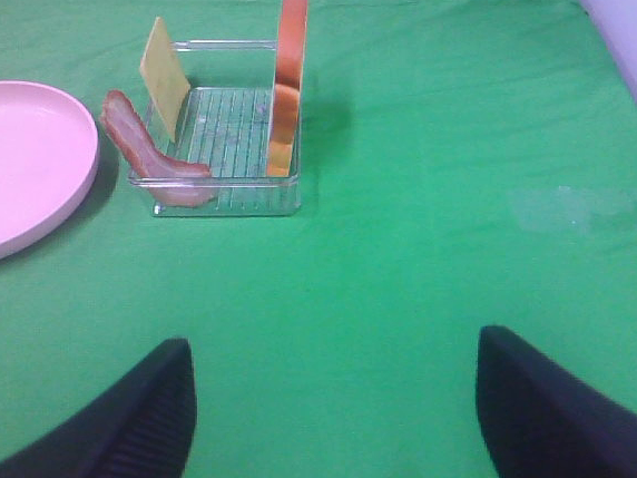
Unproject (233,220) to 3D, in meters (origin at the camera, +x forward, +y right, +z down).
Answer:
(0.458, -0.070, -0.016)

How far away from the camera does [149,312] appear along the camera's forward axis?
1.329 ft

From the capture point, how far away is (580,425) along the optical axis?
79mm

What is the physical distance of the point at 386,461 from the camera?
34.1cm

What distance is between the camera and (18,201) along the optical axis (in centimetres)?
45.8

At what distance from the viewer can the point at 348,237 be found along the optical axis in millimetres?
446

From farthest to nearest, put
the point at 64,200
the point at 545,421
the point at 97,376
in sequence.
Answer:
the point at 64,200 > the point at 97,376 > the point at 545,421

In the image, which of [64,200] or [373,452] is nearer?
[373,452]

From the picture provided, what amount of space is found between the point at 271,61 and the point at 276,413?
38.0 cm

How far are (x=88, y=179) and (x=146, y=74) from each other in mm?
100

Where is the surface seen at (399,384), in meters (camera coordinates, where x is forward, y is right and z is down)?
(0.370, 0.053, 0.096)

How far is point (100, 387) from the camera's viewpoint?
371mm

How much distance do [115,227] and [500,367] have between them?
1.316ft

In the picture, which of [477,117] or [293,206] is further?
[477,117]

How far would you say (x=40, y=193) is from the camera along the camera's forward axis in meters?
0.466

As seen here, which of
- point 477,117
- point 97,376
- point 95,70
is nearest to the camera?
point 97,376

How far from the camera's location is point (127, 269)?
1.405 ft

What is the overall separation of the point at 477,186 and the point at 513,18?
28.0 centimetres

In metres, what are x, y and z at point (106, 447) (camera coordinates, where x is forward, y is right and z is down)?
(0.078, -0.029, 0.028)

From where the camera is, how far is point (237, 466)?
13.39 inches

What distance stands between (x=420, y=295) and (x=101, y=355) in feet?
0.745

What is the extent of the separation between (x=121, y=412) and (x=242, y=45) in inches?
20.31

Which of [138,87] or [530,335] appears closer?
[530,335]
